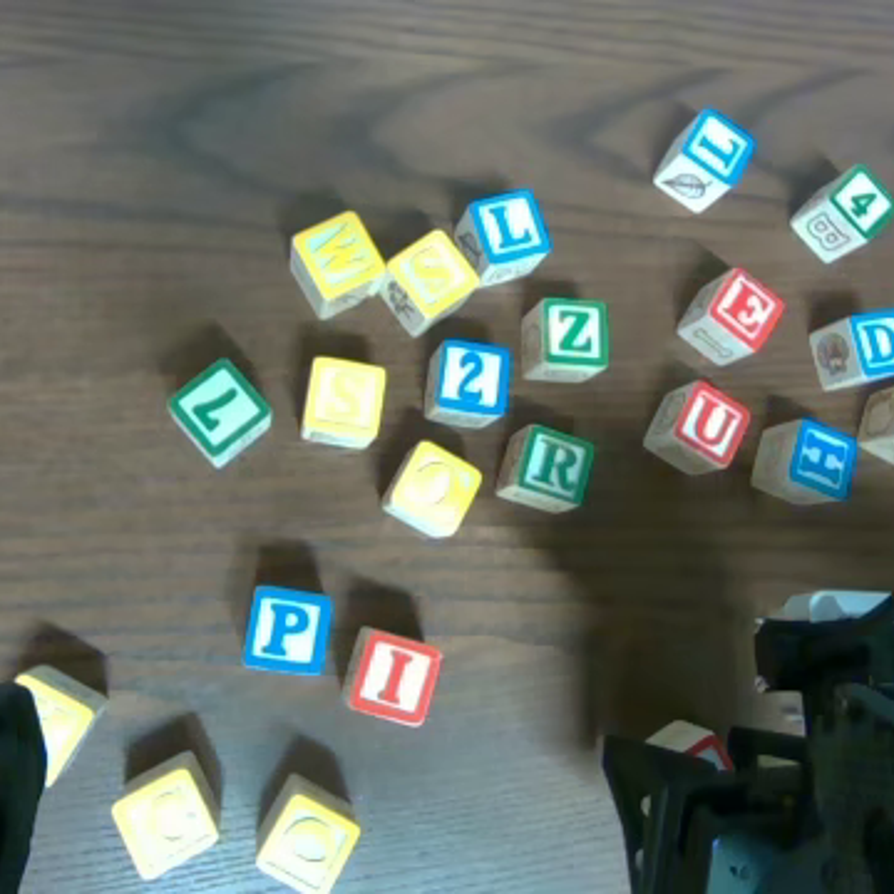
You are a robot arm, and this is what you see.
Q: Numbering the items starting from the image's right edge, which gets number 1, the blue block at pixel (x=291, y=612) or the cube at pixel (x=843, y=219)?
(a) the cube
(b) the blue block
A: (a) the cube
Q: An arrow in the image starts at the yellow block at pixel (x=162, y=815) and ends at the cube at pixel (x=843, y=219). Ignoring vertical movement, which way does it point, right or left?
(a) right
(b) left
A: (a) right
Q: If the photo were rotated a quarter turn counterclockwise, would the blue block at pixel (x=291, y=612) end up nearer the top or bottom?
(a) bottom
(b) top
A: (a) bottom
